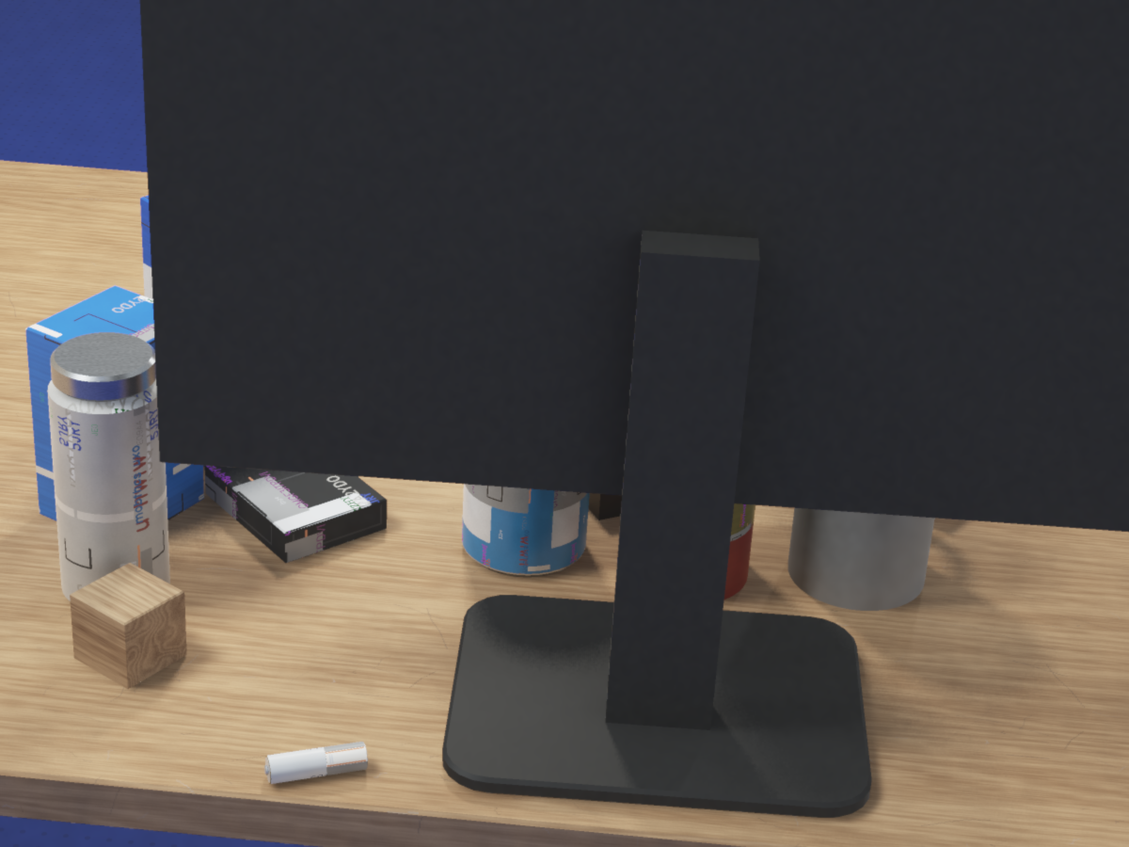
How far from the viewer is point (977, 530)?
1.358m

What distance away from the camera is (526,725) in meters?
1.145

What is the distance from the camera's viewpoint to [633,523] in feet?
3.579

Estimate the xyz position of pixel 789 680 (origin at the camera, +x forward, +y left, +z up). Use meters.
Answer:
(1.192, -0.122, -0.139)

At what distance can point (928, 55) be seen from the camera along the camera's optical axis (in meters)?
0.994

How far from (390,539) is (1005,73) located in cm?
49.4

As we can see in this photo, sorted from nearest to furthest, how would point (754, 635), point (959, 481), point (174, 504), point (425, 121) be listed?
point (425, 121)
point (959, 481)
point (754, 635)
point (174, 504)

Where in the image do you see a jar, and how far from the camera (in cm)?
(106,458), 117.4 cm

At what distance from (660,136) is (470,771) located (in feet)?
1.094

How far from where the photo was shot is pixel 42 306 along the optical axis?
155.8cm

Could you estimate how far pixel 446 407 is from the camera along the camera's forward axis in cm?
109.5

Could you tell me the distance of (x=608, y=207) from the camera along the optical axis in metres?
1.038

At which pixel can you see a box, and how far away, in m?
(297,507), 1.298 m

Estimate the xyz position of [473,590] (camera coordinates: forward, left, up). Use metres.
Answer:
(1.271, 0.052, -0.096)

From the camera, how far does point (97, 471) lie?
117.7 centimetres

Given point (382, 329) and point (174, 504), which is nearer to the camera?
point (382, 329)

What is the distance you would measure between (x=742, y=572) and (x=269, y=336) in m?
0.344

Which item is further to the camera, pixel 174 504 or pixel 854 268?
pixel 174 504

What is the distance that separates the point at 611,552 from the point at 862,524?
0.157 metres
